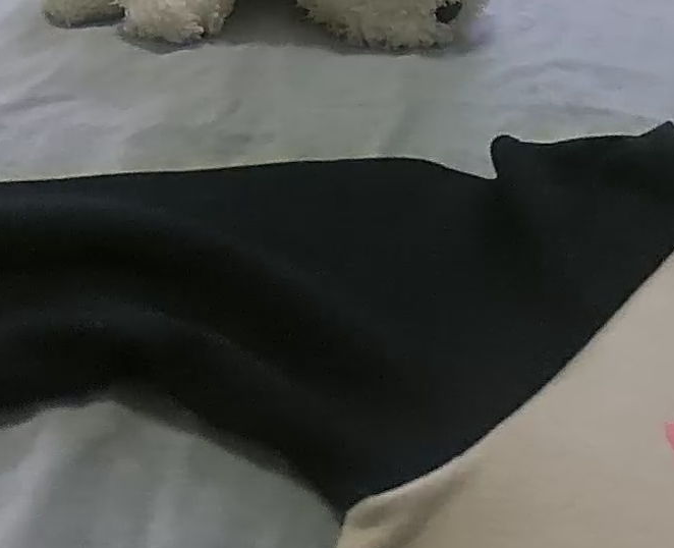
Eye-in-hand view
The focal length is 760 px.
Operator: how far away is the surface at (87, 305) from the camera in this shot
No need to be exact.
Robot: I'd say 224 millimeters.
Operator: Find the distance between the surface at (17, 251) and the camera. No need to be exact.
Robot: The surface at (17, 251) sits about 239 millimeters away.
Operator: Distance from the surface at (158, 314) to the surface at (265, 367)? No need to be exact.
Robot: ~37 millimeters
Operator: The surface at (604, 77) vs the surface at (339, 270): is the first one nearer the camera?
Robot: Nope
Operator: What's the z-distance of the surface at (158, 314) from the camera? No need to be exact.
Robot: Close to 213 millimeters.
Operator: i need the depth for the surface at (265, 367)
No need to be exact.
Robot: I'd say 201 millimeters.
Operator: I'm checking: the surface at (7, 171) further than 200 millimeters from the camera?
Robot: Yep
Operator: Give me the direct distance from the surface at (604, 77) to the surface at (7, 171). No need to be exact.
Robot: ~313 millimeters
